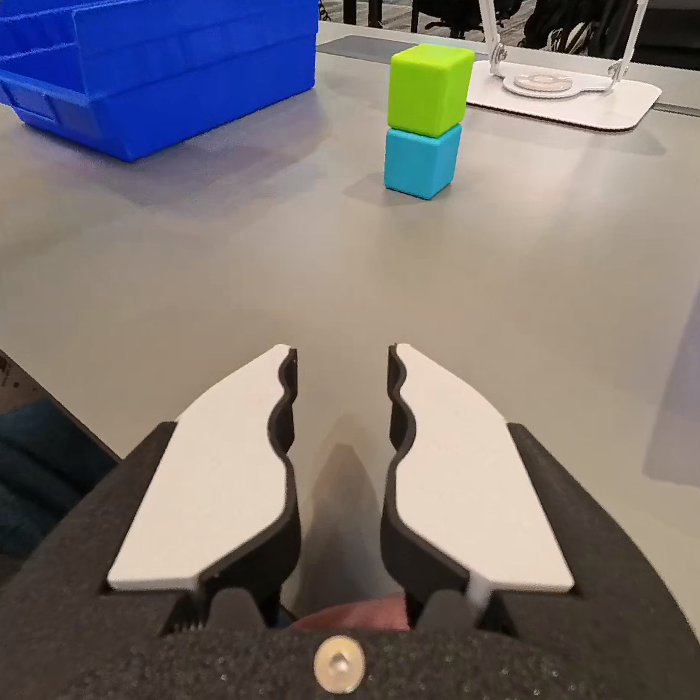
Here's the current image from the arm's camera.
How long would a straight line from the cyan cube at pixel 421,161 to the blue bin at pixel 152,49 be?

0.235 m

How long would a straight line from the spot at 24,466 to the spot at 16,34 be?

0.422 m

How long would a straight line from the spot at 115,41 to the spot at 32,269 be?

0.187 m

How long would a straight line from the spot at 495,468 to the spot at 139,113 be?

0.408 m

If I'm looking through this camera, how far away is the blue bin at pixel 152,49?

0.344 m

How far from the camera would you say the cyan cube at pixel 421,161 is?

0.306 m

